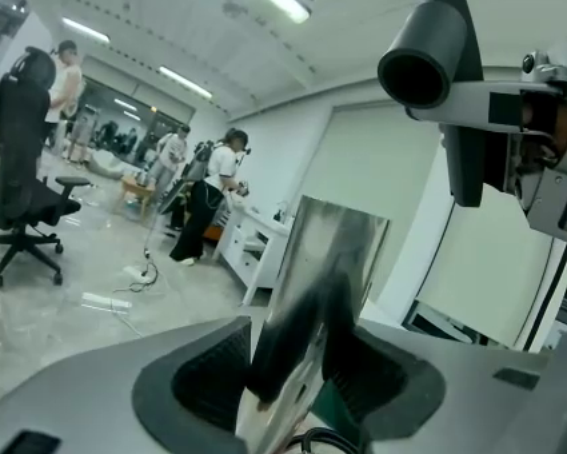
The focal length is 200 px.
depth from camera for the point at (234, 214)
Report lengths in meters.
2.37 metres
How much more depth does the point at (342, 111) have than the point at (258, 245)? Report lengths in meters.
0.69 metres
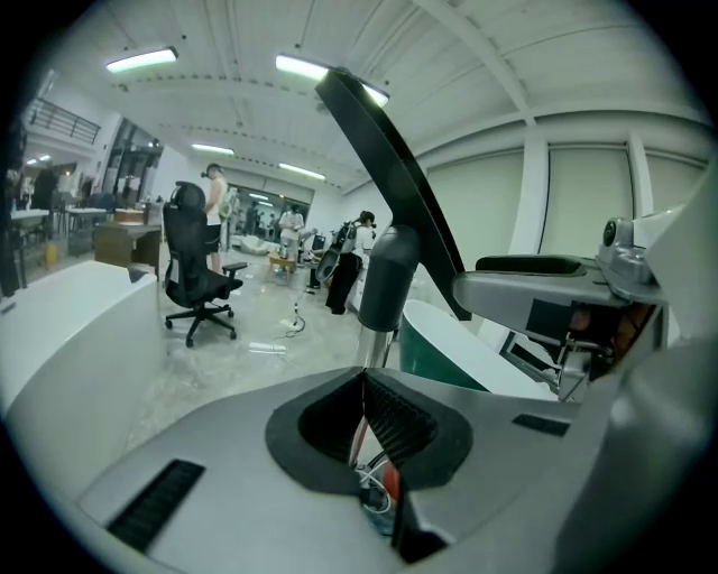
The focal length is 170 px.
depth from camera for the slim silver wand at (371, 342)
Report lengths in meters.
0.14 metres
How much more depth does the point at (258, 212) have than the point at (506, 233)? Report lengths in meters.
3.02 metres
